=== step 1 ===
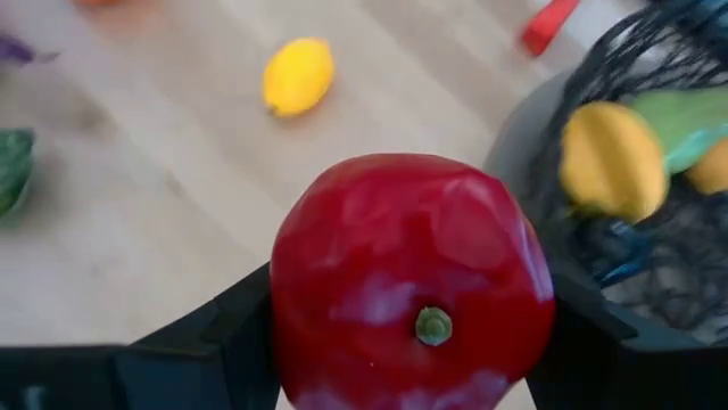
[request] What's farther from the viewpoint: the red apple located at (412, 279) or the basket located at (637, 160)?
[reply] That's the basket.
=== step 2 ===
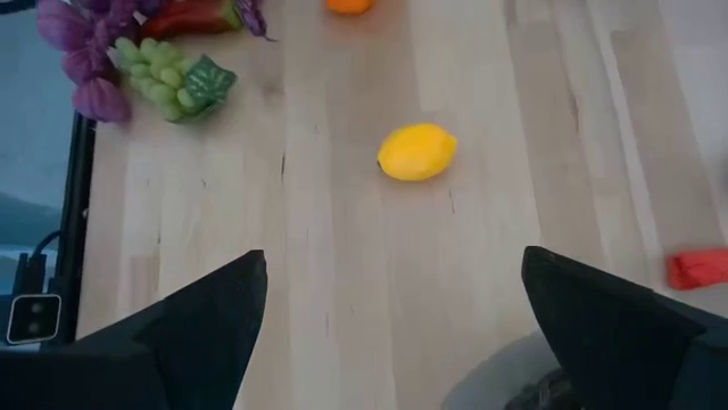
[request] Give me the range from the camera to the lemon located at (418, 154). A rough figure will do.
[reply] Looks like 317 mm.
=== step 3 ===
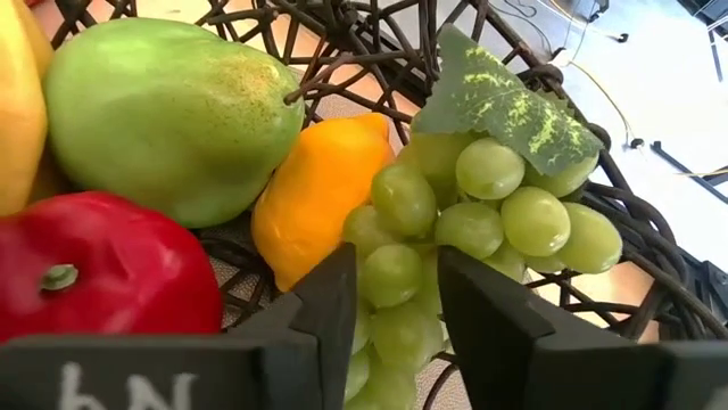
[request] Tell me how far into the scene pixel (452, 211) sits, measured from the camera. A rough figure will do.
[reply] I'd say 108 mm.
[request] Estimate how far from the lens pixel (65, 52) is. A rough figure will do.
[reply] Pixel (65, 52) sits about 109 mm away.
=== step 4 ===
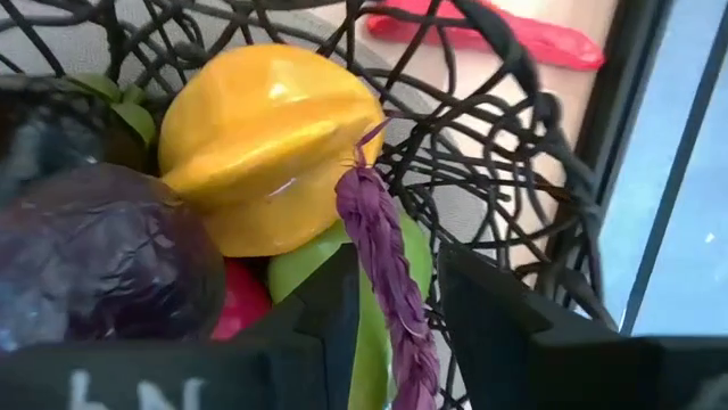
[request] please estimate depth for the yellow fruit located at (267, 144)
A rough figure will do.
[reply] Estimated at 110 mm.
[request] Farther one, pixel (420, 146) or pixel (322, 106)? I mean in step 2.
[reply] Pixel (322, 106) is more distant.
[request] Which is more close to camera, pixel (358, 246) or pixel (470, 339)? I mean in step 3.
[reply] Pixel (470, 339) is the nearer one.
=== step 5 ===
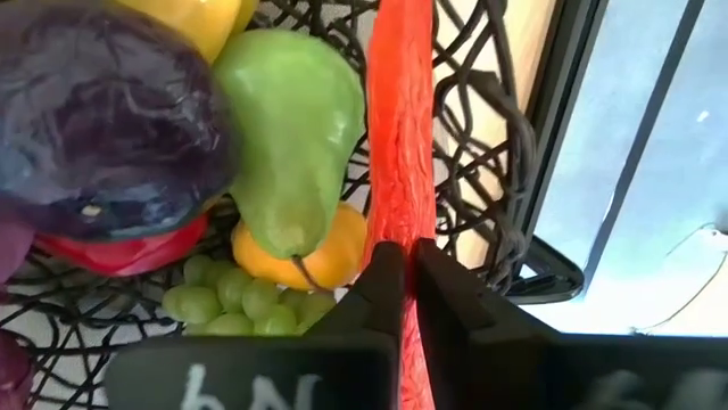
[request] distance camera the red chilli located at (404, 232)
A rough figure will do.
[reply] The red chilli located at (404, 232) sits about 104 mm away.
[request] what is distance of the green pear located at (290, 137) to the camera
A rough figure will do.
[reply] It's roughly 125 mm from the lens.
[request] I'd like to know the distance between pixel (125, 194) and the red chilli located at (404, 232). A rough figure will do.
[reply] I'd say 72 mm.
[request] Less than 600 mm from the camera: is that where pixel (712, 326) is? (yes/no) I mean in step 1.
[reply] Yes
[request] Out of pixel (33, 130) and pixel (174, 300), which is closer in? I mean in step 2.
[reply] Pretty sure it's pixel (174, 300).
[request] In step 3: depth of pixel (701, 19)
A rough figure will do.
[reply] That's 3324 mm.
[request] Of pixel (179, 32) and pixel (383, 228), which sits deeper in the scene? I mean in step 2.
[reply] pixel (179, 32)
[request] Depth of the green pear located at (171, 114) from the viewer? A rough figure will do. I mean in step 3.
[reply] It's 107 mm away.
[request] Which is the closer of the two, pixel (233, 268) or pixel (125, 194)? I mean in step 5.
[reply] Pixel (125, 194), it seems.
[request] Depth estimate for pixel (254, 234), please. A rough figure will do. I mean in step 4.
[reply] Roughly 134 mm.
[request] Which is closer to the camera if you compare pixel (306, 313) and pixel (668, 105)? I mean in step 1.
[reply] Pixel (306, 313) is nearer the lens.
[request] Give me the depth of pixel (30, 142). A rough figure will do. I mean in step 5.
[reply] I'd say 81 mm.
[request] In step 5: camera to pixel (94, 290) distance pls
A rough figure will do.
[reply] It's roughly 190 mm from the lens.
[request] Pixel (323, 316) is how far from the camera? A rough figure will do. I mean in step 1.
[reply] Its depth is about 65 mm.
